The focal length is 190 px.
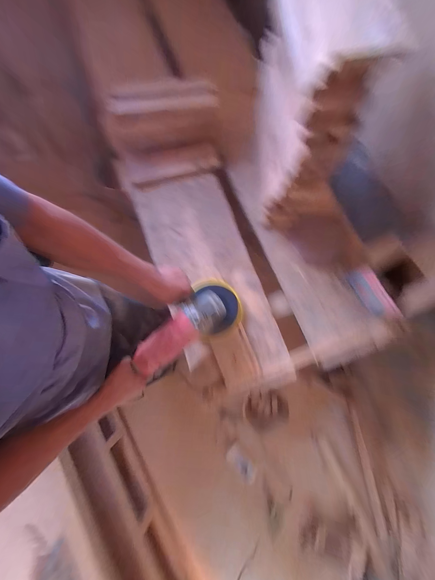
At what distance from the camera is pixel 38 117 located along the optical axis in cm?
135.9

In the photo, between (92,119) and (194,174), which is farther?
(92,119)

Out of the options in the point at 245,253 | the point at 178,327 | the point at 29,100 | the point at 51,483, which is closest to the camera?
the point at 178,327

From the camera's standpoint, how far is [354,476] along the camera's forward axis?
3.581ft

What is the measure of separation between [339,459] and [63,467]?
4.970 ft

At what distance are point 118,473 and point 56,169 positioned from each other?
7.163ft

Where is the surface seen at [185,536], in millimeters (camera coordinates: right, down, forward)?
(-182, 1426, 1080)

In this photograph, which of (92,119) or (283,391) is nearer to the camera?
(283,391)

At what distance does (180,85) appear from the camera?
2.139ft

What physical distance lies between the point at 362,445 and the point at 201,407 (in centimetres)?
98.6

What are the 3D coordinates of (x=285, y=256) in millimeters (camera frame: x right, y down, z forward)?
(226, -111, 620)

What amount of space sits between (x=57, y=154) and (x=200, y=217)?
1648 mm

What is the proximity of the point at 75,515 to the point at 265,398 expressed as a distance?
101.0 centimetres

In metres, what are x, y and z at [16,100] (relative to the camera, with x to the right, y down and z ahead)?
(-1.396, -1.319, 1.298)

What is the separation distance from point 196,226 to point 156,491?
4.819 feet

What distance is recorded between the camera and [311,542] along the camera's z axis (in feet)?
3.284

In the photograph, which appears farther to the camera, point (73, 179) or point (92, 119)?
point (73, 179)

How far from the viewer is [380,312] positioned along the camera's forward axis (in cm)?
51.8

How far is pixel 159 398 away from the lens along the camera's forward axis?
1.212 m

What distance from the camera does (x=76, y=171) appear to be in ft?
5.099

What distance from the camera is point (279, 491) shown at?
1184 mm

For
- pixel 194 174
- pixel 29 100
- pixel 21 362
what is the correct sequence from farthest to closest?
pixel 29 100
pixel 194 174
pixel 21 362

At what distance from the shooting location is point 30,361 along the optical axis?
24.4 cm
